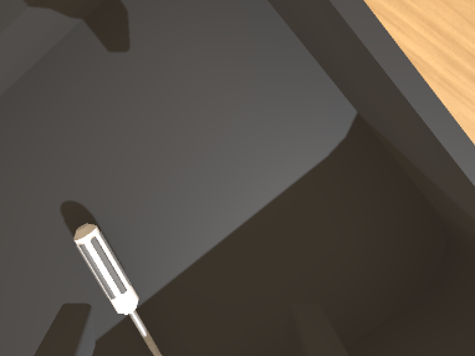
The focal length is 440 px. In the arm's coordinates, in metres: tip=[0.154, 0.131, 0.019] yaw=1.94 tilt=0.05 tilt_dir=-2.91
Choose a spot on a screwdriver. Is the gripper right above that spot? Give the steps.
Screwdriver: at (112, 278)
Where the gripper would land: (188, 223)
Offset right in the picture ≈ -0.031 m
Offset up in the picture ≈ -0.018 m
Picture right, in the arm's axes = (cos(yaw), sin(yaw)) = (cos(1.94), sin(1.94)) = (-0.361, 0.933)
Picture up, in the arm's axes = (-sin(yaw), cos(yaw)) = (-0.933, -0.361)
Move = offset right × picture right + offset up × picture up = -0.031 × (-0.361, 0.933) + (-0.018) × (-0.933, -0.361) = (0.028, -0.022) m
Goal = tip + move = (0.154, 0.131) + (0.028, -0.022) = (0.182, 0.109) m
Distance to move = √(0.028² + (-0.022)²) = 0.036 m
Lined up (within 0.02 m)? 0.036 ≥ 0.02, so no
